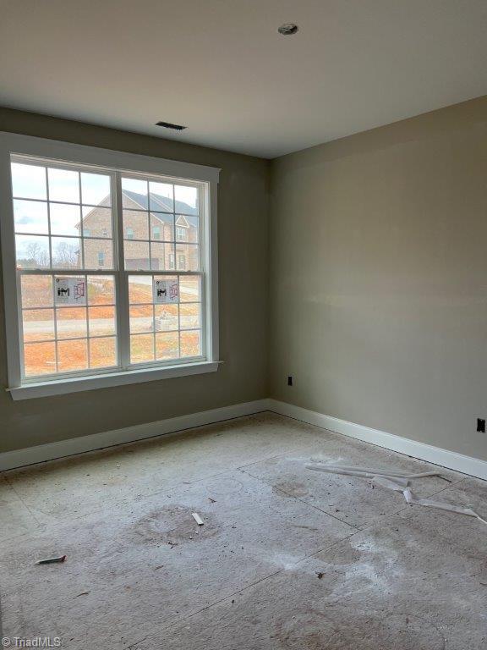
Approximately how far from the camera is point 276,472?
3.60 meters

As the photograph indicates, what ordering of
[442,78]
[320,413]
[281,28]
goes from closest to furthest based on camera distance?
[281,28] < [442,78] < [320,413]

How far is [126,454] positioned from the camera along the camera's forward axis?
12.9ft

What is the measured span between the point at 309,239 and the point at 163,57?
7.96 feet

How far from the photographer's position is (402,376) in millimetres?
3961

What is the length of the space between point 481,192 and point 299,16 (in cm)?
190

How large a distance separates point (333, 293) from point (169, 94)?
2.29 metres

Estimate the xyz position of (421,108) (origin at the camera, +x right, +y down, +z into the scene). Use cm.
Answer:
(135, -163, 354)

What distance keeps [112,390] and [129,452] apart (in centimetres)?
56

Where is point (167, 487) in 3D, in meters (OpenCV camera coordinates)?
(-0.54, 1.16, 3.33)

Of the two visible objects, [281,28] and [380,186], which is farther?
[380,186]

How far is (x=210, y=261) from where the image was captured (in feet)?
15.3

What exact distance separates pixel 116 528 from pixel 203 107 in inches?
115

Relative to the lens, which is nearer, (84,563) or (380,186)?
(84,563)

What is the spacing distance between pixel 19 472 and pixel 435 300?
3483 mm

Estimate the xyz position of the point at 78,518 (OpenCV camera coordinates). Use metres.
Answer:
(-1.03, 1.20, 2.92)

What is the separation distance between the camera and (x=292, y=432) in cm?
455

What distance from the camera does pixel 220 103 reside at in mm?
3367

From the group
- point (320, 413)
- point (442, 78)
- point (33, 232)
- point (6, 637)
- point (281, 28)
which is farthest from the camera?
point (320, 413)

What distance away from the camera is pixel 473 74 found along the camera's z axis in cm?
291

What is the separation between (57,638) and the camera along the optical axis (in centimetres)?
195

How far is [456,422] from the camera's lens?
11.8 ft

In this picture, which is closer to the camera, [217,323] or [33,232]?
[33,232]
